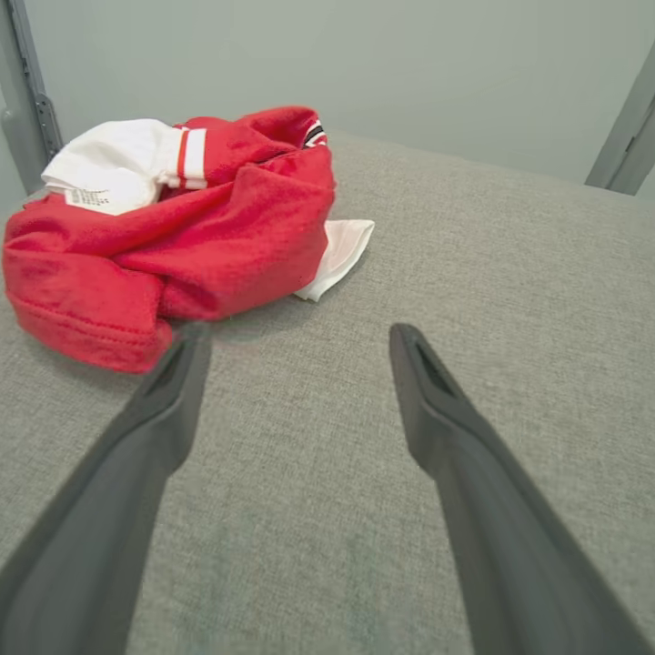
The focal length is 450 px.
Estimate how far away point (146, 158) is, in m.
0.243
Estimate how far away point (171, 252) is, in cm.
20.6
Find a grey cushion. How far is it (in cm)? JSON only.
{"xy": [649, 335], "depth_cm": 22.7}
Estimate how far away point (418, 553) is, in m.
0.152
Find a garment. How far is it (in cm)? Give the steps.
Position in the image: (197, 256)
Opposite edges: (14, 308), (324, 144)
Size in the image = sqrt((324 - 14)**2 + (308 - 144)**2) = 351 px
Real size ~ 15.6 cm
Distance from the camera = focal length * real size / size in the image = 450 * 15.6 / 351 = 20.0 cm
